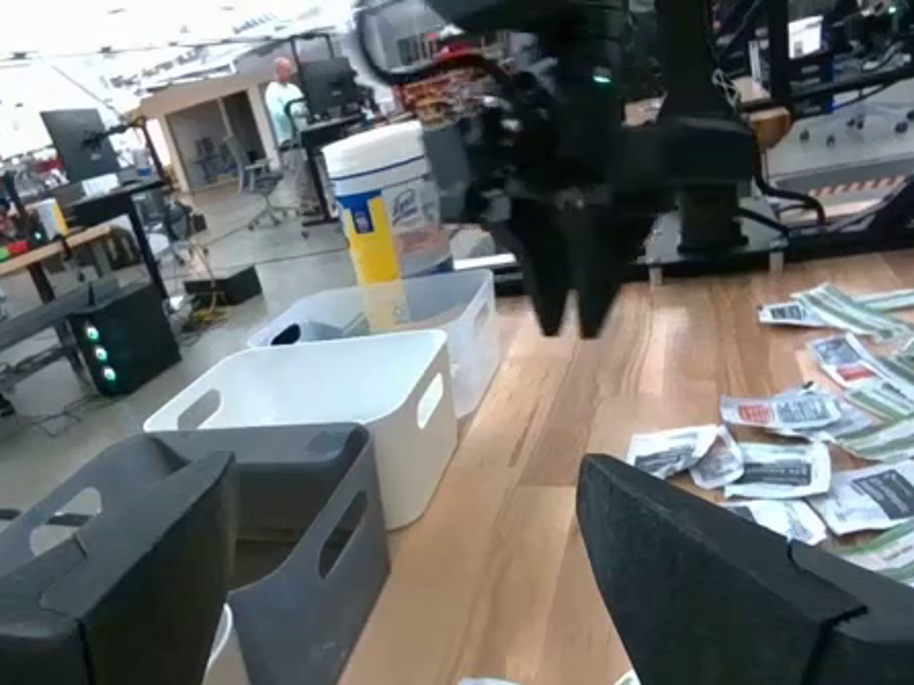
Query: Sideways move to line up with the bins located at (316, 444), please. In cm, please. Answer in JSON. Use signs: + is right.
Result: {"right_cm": -3.8}
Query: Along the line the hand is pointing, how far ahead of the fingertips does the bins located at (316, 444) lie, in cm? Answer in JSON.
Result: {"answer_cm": 25.8}
